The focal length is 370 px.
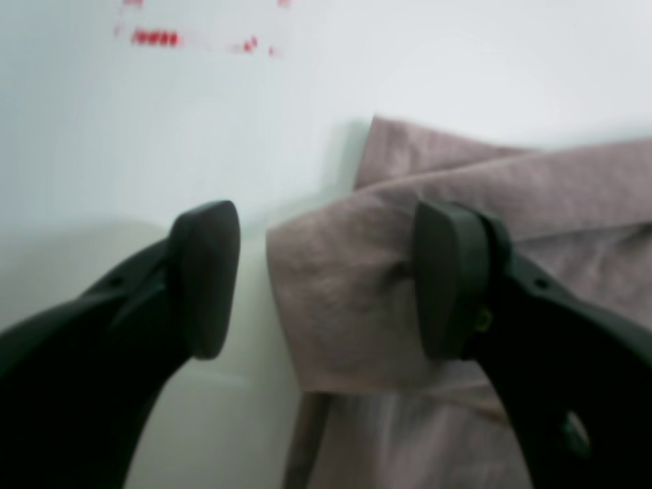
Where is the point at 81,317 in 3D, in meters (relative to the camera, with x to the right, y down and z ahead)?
(-0.041, 0.012, 0.063)

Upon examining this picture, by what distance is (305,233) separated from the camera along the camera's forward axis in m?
0.123

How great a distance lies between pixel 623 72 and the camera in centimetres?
15.6

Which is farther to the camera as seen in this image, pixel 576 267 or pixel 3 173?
pixel 3 173

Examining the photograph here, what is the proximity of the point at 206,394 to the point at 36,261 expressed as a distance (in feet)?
0.280

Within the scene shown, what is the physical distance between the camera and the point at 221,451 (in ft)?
0.394

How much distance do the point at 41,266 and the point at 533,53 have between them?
22.2 cm

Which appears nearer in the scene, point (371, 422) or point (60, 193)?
point (371, 422)

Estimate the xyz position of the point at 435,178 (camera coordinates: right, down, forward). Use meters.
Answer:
(0.036, -0.022, 0.120)

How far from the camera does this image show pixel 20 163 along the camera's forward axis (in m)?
0.157

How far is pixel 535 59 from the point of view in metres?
0.160

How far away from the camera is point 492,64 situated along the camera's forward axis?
0.161 meters

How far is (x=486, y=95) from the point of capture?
0.156 meters

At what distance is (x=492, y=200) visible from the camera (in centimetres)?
11.7

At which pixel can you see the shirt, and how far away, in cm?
(348, 291), 11.4 cm

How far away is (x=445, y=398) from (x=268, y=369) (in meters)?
0.059

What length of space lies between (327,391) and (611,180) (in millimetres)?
114

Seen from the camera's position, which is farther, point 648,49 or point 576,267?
point 648,49
